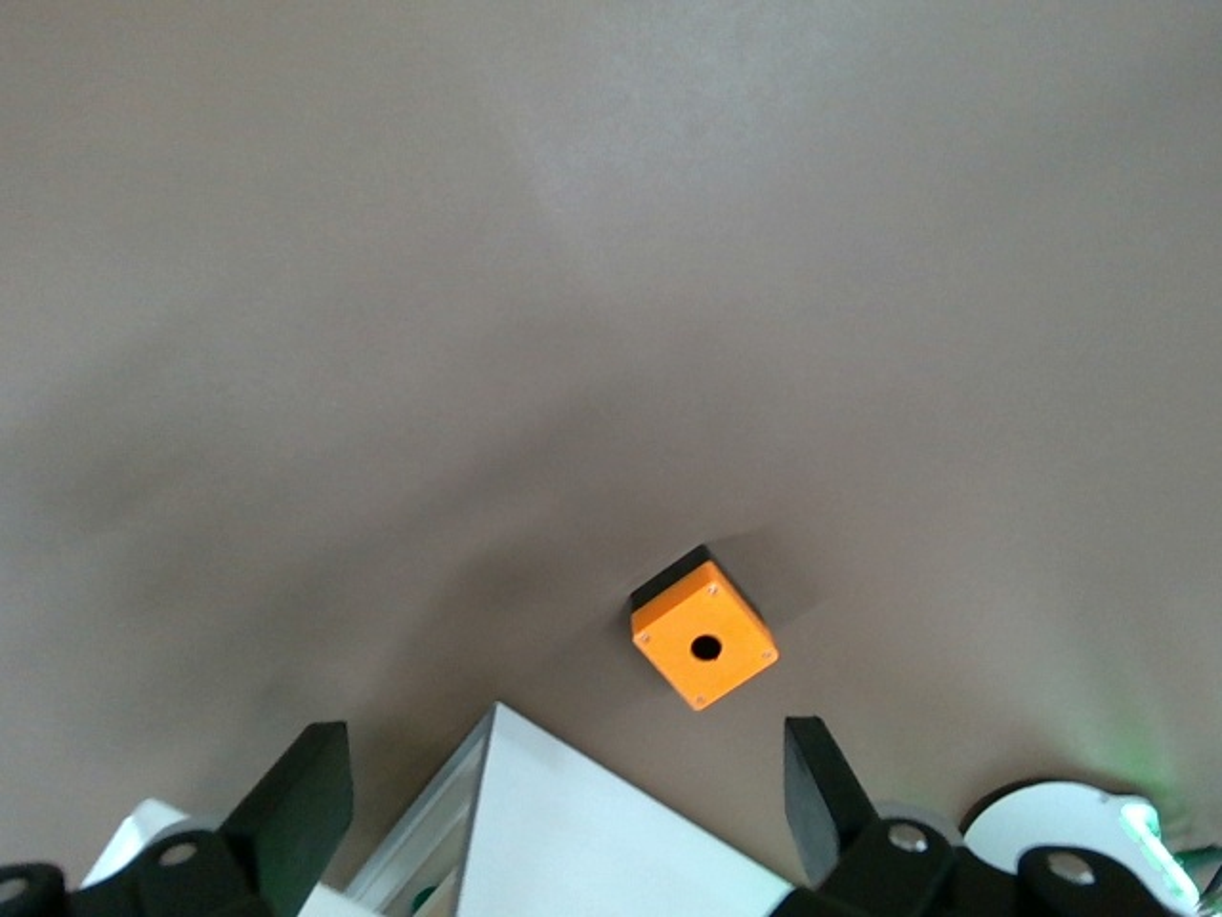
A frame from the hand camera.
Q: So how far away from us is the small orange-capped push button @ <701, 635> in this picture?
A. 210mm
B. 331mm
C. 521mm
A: C.
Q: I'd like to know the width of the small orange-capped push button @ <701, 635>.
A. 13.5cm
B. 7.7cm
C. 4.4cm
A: B.
